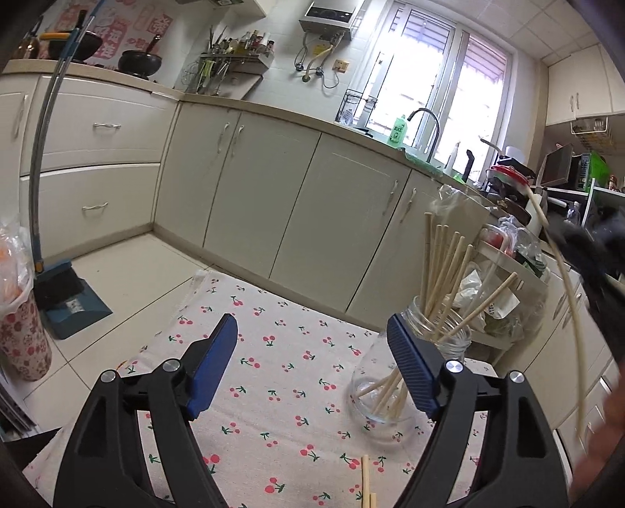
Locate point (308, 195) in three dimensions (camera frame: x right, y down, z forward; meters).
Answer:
(-0.008, -0.233, 0.940)

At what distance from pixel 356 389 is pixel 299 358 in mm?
70

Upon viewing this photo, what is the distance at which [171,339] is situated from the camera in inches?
7.51

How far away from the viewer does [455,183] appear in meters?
0.789

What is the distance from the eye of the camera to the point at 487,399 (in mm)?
53

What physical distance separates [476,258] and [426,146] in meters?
0.919

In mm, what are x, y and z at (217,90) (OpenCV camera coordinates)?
(-610, -1072, 1222)

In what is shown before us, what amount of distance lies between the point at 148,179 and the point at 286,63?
1.146 meters

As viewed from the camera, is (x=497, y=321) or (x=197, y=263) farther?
(x=197, y=263)

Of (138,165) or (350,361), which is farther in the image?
(138,165)

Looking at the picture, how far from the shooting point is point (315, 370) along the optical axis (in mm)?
236

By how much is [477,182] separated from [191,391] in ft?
5.701

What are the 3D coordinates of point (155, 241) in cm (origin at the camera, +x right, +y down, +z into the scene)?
(-84.2, -7.2, 111.1)

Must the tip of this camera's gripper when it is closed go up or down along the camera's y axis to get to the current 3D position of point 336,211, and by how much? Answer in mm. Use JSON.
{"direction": "up", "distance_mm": 202}

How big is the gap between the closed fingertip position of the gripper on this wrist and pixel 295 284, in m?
0.951

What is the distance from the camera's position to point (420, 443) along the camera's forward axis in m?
0.170

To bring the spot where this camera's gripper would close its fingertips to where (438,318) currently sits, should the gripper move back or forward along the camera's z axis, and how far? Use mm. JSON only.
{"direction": "forward", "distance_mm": 47}

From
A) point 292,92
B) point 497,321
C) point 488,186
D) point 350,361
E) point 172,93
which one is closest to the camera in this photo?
point 350,361

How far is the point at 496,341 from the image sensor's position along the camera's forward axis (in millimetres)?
675

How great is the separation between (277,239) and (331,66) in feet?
3.912

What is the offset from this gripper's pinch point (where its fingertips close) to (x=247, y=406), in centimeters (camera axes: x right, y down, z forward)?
(-5.2, 9.1, 3.5)

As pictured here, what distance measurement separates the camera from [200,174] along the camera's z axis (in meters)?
1.003

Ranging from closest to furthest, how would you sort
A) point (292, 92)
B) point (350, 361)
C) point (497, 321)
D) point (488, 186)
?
point (350, 361) → point (497, 321) → point (488, 186) → point (292, 92)

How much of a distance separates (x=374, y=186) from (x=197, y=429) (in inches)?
35.58

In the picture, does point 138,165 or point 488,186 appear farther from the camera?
point 488,186

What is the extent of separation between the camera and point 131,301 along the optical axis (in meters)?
0.704

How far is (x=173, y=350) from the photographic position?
0.595 ft
